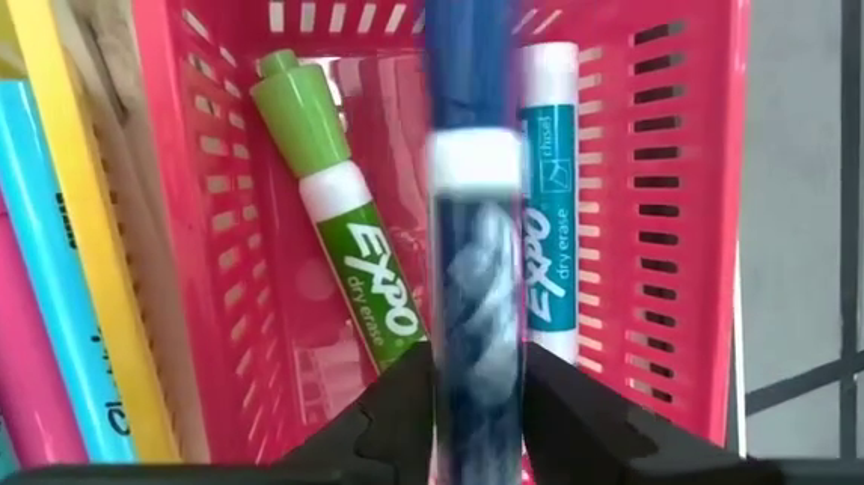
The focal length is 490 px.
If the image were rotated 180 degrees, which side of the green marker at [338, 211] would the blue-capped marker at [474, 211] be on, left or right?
left
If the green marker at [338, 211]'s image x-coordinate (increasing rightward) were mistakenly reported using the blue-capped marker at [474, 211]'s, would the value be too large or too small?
too large
